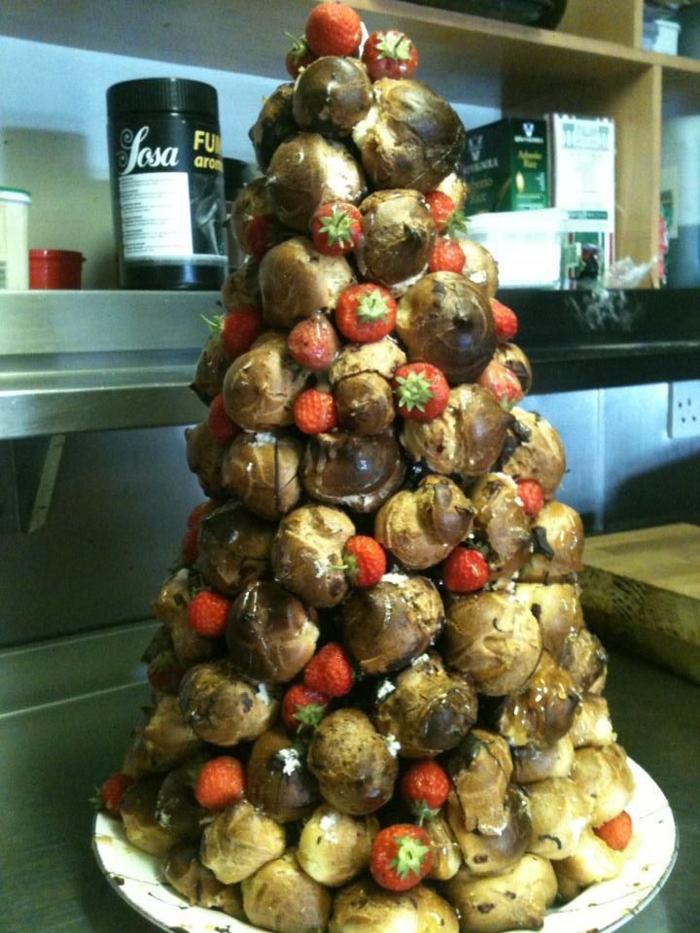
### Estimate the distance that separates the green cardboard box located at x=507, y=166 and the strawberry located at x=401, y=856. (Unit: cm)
76.9 cm

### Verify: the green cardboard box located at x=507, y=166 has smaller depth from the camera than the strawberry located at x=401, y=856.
No

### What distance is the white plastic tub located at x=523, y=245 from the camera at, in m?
1.320 m

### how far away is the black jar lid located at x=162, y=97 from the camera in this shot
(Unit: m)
1.129 m

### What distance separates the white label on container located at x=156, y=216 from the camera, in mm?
1139 mm

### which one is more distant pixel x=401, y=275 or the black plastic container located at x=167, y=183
The black plastic container located at x=167, y=183

